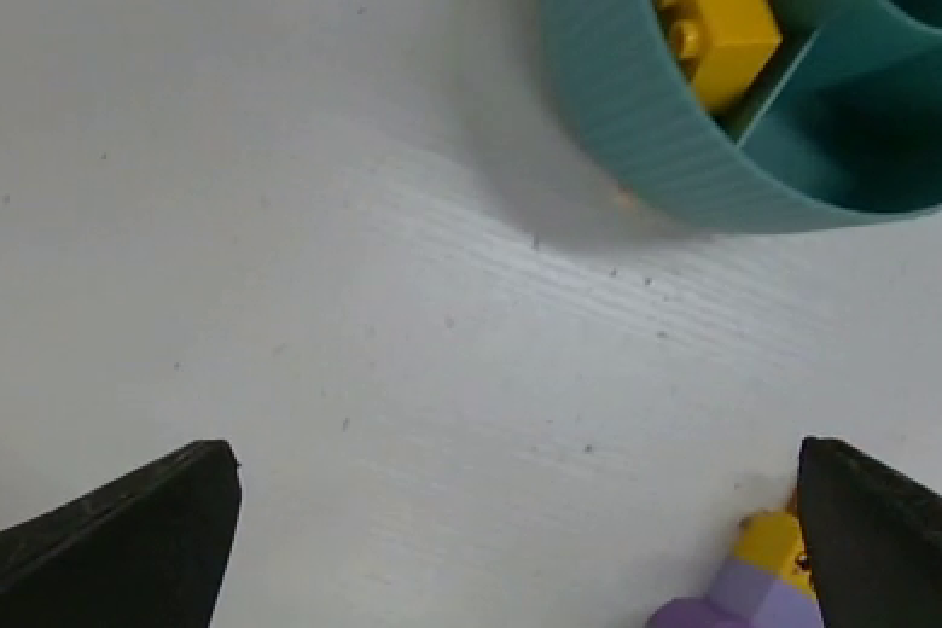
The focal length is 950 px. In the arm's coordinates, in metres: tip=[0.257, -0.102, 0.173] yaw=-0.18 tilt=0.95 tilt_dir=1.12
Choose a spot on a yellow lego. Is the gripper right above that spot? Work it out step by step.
Yellow lego: pixel (720, 27)
Where the gripper would land: (348, 413)
Offset right in the image ≈ 0.075 m
Offset up in the image ≈ 0.098 m
Image right, in the arm's axes = (cos(yaw), sin(yaw)) = (cos(-0.18), sin(-0.18)) = (0.984, -0.179)
Image up, in the arm's axes = (-sin(yaw), cos(yaw)) = (0.179, 0.984)
Move = offset right × image right + offset up × image up = 0.075 × (0.984, -0.179) + 0.098 × (0.179, 0.984) = (0.091, 0.083) m
Target = tip + move = (0.257, -0.102) + (0.091, 0.083) = (0.348, -0.019) m
Distance to move = √(0.091² + 0.083²) = 0.123 m
Lined up (within 0.02 m)? 0.123 ≥ 0.02, so no
